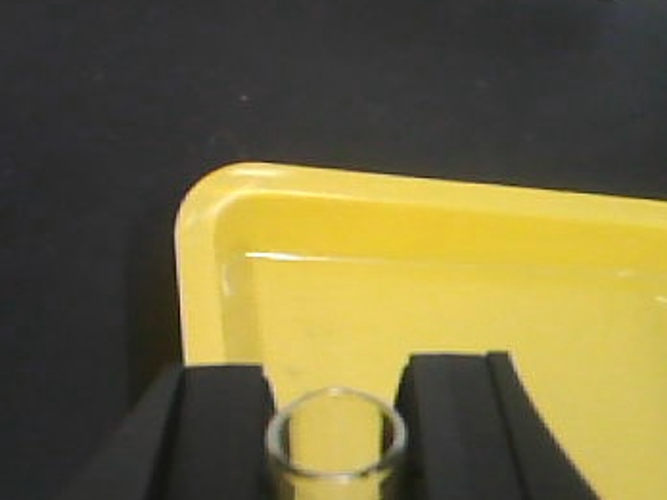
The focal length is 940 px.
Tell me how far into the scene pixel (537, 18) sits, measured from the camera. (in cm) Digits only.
54.6

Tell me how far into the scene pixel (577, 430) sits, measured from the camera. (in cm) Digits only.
39.3

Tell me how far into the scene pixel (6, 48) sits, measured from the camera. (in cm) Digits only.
39.4

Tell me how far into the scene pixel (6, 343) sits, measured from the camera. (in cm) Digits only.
32.7

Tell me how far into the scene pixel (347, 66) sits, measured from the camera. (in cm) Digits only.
46.4

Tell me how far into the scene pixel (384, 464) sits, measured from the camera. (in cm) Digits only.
9.9

